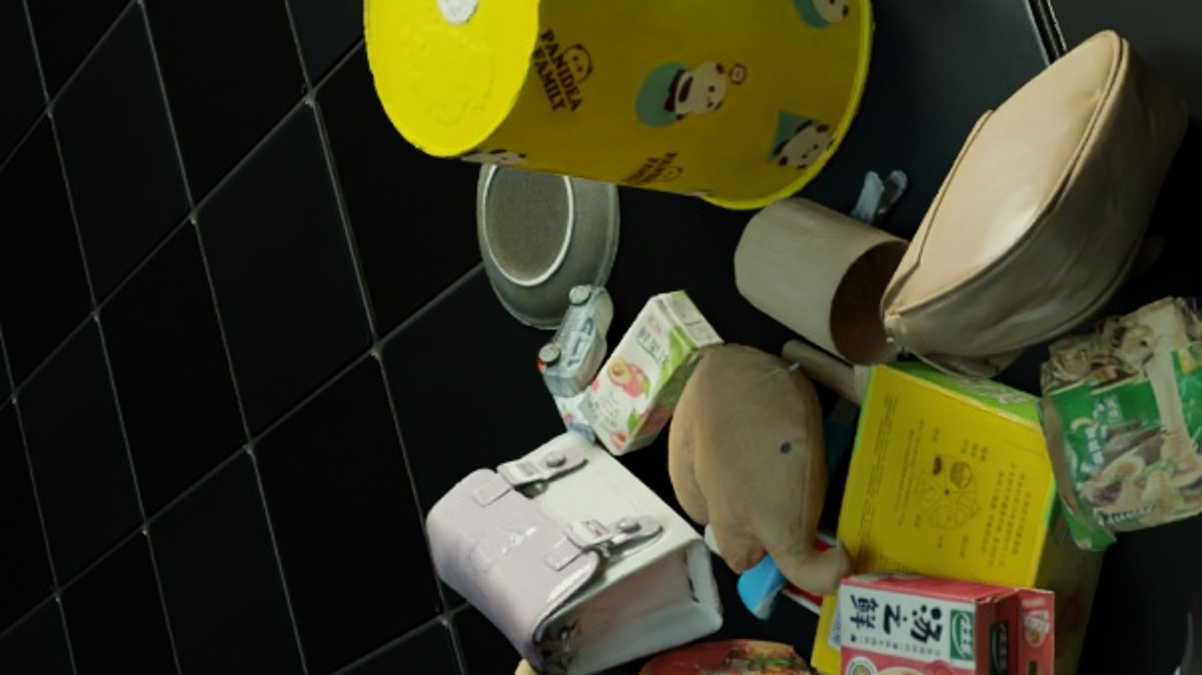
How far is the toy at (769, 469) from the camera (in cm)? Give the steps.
Edges: (749, 346), (792, 585)
Actual size ≈ 15.7 cm
Apparent size = √((792 - 749)² + (585 - 346)²) = 243 px
Focal length ≈ 1830 px
Depth = focal length × actual size / apparent size = 1830 × 15.7 / 243 = 118.2 cm
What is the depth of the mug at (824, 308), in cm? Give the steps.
Edges: (735, 256), (897, 349)
Actual size ≈ 12.1 cm
Apparent size = √((897 - 735)² + (349 - 256)²) = 187 px
Depth = focal length × actual size / apparent size = 1830 × 12.1 / 187 = 118.4 cm
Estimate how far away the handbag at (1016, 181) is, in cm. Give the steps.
Edges: (1128, 40), (950, 365)
Actual size ≈ 20.2 cm
Apparent size = √((1128 - 950)² + (365 - 40)²) = 371 px
Depth = focal length × actual size / apparent size = 1830 × 20.2 / 371 = 99.6 cm
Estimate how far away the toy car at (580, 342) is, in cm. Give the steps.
Edges: (605, 289), (551, 395)
Actual size ≈ 8.9 cm
Apparent size = √((605 - 551)² + (395 - 289)²) = 119 px
Depth = focal length × actual size / apparent size = 1830 × 8.9 / 119 = 136.9 cm
